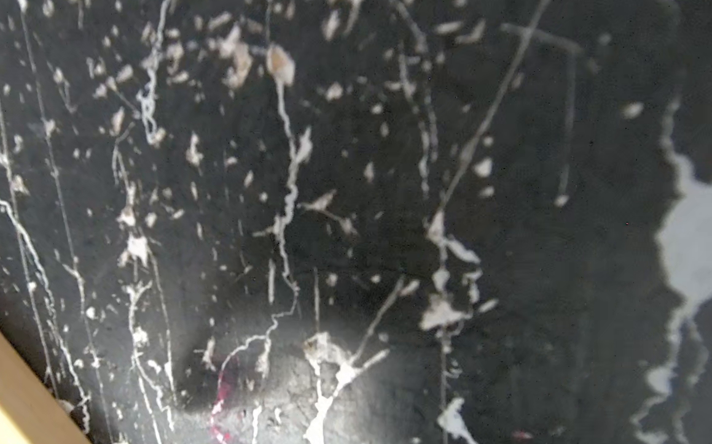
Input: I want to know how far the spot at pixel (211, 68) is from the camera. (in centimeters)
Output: about 8.0 cm
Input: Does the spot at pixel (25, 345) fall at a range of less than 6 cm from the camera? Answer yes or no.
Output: no
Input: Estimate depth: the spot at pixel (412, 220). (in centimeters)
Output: about 8.3 cm
